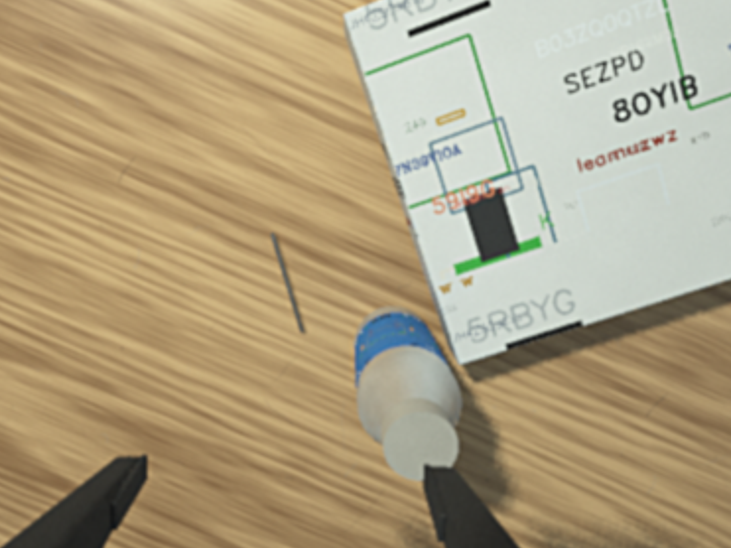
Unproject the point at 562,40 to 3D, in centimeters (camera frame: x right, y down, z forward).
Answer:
(9.8, -11.8, 28.5)

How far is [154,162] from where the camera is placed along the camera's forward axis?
1.058 feet

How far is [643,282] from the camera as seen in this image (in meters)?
0.31

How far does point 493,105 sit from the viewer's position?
11.41 inches

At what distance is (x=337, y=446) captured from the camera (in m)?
0.36

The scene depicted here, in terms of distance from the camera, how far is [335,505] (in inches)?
14.63

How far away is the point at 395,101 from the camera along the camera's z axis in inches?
11.31

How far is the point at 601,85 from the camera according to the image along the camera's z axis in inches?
11.43

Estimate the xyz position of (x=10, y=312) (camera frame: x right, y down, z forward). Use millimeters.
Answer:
(-230, 24, 337)

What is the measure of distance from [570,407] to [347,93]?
24.0 centimetres

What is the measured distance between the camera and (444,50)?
0.930 feet

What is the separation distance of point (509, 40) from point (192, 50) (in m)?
0.18

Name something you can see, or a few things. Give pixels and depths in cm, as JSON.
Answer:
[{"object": "bottle", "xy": [406, 391], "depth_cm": 24.0}, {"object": "box", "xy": [613, 119], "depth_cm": 29.4}]
